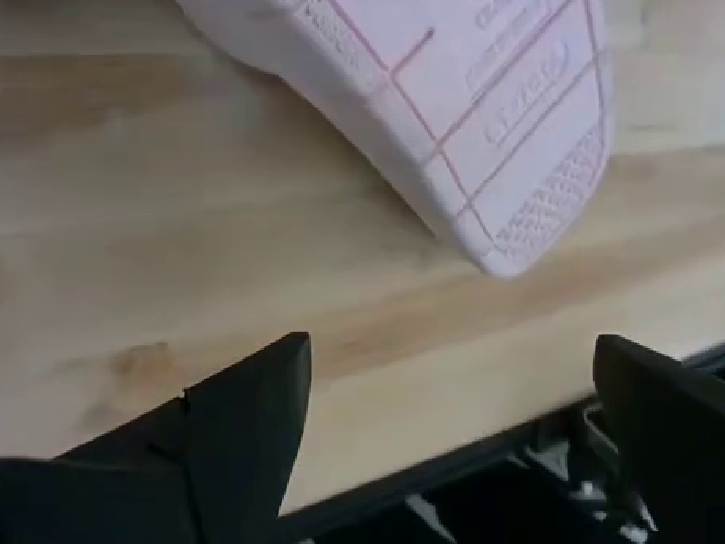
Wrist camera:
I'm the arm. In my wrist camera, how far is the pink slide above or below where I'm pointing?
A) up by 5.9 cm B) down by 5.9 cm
A)
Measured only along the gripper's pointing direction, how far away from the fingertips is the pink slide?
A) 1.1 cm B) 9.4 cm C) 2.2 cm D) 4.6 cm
D)
